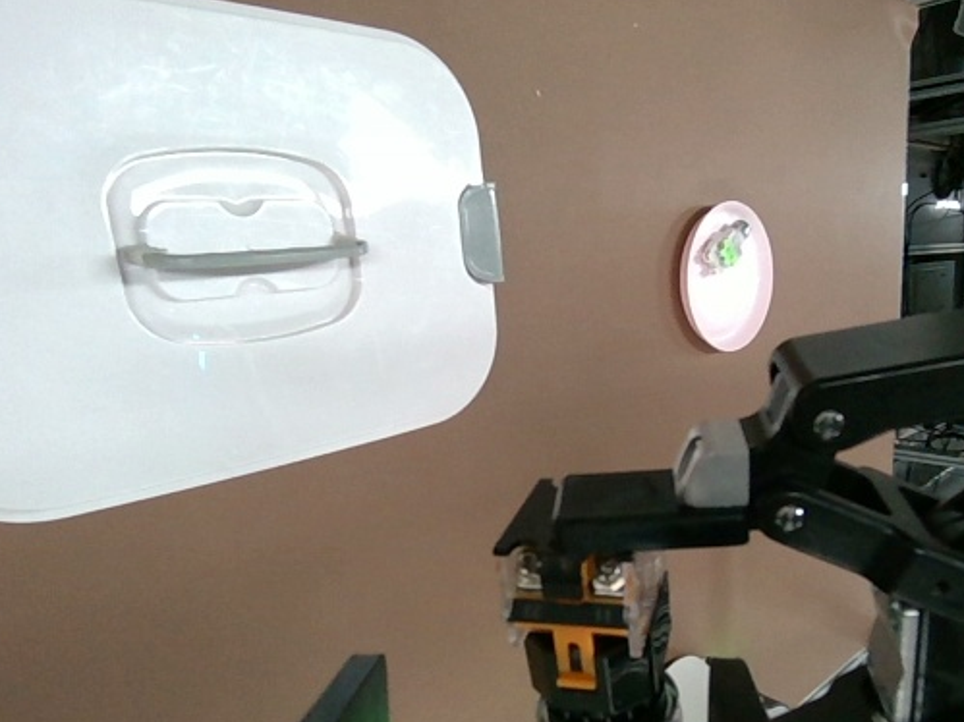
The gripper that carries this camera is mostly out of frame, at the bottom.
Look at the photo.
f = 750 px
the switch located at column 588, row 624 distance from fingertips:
3 centimetres
